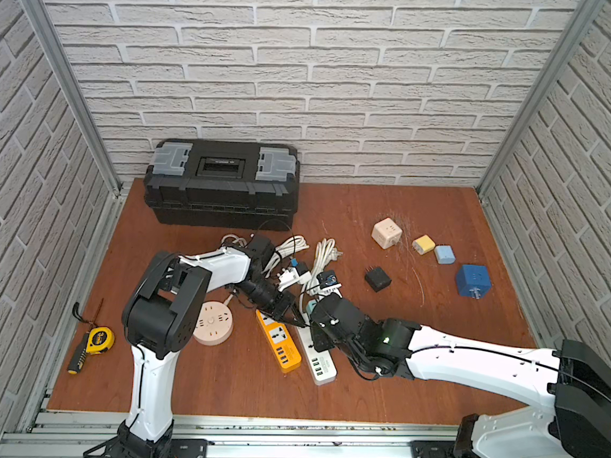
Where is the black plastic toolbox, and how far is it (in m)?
(217, 185), 1.000 m
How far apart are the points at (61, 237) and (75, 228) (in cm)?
7.2
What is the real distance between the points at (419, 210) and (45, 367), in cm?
109.2
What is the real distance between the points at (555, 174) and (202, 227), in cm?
91.5
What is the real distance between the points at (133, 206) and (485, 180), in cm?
110.8
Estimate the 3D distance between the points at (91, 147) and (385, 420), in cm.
103.8
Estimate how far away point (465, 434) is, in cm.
67.2
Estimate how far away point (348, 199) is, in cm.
120.8
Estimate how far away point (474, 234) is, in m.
1.127
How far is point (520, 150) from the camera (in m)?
1.096
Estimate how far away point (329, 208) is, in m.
1.180
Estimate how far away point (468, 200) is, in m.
1.220
